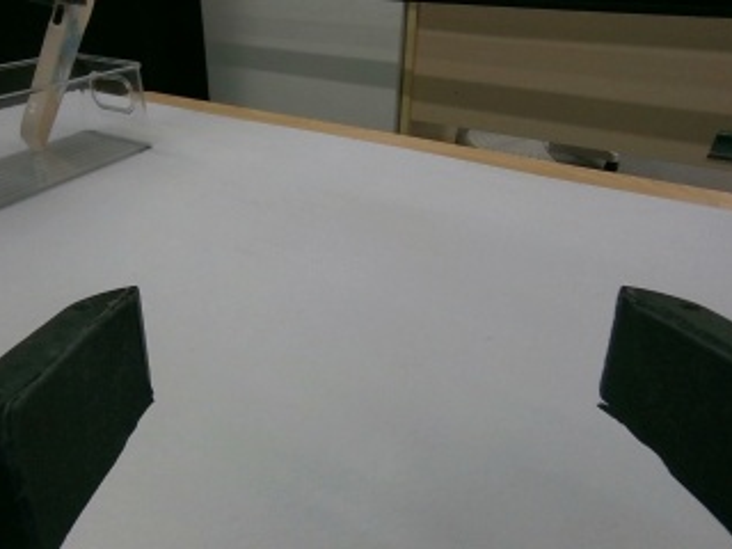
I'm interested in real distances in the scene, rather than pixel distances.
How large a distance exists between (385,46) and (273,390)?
143.9 cm

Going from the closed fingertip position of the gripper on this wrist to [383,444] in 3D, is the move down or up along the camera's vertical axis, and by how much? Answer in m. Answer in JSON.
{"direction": "down", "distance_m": 0.059}

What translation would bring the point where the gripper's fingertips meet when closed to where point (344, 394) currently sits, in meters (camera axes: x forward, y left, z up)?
(0.100, 0.010, -0.045)

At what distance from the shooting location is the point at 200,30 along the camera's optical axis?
5.490ft

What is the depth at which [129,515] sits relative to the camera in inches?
6.44

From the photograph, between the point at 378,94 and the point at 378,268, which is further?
the point at 378,94

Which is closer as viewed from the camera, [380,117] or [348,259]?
[348,259]

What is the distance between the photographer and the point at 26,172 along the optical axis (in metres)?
0.38

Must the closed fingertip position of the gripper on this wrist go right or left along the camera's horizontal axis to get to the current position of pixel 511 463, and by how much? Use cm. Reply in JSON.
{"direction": "right", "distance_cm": 5.3}

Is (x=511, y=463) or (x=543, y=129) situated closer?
(x=511, y=463)

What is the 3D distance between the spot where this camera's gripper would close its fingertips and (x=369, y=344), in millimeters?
130

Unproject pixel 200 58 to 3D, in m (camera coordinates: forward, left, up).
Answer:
(1.712, 0.586, 0.765)

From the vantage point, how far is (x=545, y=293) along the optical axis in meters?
0.28

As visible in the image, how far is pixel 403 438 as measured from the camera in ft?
0.64

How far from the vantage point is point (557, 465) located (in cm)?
18.9

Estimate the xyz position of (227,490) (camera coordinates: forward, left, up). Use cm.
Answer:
(17.3, 4.9, -7.7)

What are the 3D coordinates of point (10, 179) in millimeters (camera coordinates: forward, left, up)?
(369, 279, 75)

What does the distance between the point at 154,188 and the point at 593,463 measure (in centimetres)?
33.6

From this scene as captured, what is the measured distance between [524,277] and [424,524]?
16.5 centimetres

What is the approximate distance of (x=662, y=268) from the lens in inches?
11.93

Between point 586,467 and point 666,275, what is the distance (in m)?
0.16

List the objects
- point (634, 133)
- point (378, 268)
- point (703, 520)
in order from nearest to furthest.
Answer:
point (703, 520) → point (378, 268) → point (634, 133)

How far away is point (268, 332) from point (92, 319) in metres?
0.17

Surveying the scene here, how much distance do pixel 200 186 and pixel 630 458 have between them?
32.6cm

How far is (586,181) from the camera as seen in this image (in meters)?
0.46

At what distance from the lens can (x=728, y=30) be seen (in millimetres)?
1135

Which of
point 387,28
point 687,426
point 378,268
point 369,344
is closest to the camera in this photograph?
point 687,426
